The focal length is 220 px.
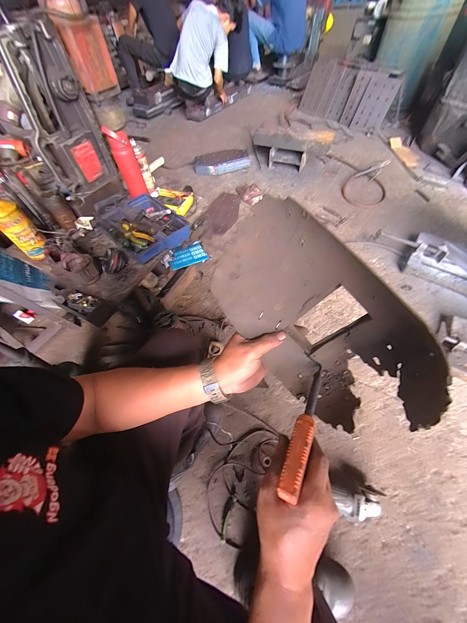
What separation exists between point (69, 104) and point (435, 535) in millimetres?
1673

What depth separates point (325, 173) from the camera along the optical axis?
167.1cm

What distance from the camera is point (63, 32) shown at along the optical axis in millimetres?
643

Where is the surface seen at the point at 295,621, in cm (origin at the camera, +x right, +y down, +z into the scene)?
(5.8, 29.0, 20.9)

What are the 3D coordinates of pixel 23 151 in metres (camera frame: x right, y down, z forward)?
(-0.898, -0.685, 0.957)

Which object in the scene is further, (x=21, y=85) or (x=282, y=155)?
(x=282, y=155)

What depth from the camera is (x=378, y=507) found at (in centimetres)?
61.1

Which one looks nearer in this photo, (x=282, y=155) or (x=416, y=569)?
(x=416, y=569)

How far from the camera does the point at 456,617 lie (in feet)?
1.76

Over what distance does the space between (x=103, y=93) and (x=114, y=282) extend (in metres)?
0.64

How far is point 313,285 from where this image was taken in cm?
30.6

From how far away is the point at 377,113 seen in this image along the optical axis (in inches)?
79.58

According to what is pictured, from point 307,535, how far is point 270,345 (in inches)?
8.15

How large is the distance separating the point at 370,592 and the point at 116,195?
54.93 inches

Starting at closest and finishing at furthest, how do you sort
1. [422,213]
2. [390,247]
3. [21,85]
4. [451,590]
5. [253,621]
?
1. [253,621]
2. [451,590]
3. [21,85]
4. [390,247]
5. [422,213]

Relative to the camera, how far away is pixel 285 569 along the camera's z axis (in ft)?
0.74

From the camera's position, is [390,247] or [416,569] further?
[390,247]

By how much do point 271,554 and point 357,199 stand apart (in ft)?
5.80

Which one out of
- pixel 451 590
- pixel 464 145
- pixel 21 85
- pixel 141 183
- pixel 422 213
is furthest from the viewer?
pixel 464 145

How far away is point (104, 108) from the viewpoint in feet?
2.65

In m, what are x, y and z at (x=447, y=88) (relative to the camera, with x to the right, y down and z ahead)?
(1.510, -1.574, 1.581)

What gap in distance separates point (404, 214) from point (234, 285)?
5.156ft

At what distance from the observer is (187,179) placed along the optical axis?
1636mm
